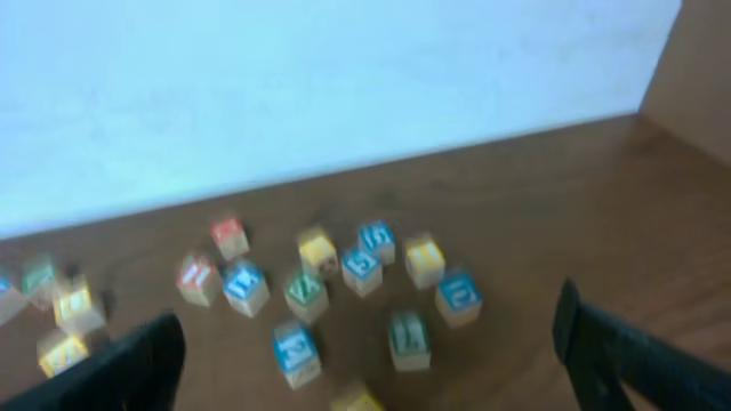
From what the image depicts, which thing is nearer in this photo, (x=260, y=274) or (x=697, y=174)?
(x=260, y=274)

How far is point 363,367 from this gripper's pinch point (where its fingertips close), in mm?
255

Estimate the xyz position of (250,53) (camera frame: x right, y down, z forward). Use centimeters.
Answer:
(-12.4, -16.9, 41.3)

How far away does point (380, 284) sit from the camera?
15.29 inches

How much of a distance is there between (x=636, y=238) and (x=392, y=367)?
1.055ft

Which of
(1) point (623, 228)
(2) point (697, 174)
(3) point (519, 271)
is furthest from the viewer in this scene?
(2) point (697, 174)

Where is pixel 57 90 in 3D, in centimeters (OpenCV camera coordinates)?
(-32.2, -12.0, 38.9)

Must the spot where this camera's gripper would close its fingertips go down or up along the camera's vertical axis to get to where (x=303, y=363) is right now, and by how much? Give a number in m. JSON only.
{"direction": "down", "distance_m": 0.096}

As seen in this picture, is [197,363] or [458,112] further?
[458,112]

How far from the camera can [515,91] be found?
54.3 centimetres

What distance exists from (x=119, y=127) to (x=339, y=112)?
10.31 inches

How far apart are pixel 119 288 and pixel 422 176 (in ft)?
1.30

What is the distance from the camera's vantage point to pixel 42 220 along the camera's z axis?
0.48m

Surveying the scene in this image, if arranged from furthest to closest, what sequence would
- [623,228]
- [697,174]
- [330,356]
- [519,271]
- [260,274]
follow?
[697,174] → [623,228] → [519,271] → [260,274] → [330,356]

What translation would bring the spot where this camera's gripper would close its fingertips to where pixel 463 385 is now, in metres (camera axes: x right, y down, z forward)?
(0.085, 0.118, 0.215)

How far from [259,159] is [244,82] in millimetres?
107

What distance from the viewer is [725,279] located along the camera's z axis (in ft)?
1.23

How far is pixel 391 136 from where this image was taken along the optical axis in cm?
53.3

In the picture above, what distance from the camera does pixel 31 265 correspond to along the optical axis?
440 mm

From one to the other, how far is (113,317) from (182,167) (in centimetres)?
19.5

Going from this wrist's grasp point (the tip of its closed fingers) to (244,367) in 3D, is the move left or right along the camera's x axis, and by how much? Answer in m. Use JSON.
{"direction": "left", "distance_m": 0.105}

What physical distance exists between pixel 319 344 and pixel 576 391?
0.28 m

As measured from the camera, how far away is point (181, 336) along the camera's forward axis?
9.4 cm

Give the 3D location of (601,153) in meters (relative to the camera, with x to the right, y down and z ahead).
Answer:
(0.358, -0.075, 0.550)

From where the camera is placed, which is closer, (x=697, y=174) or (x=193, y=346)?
(x=193, y=346)

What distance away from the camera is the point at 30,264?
440 millimetres

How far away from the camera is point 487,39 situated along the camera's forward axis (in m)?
0.48
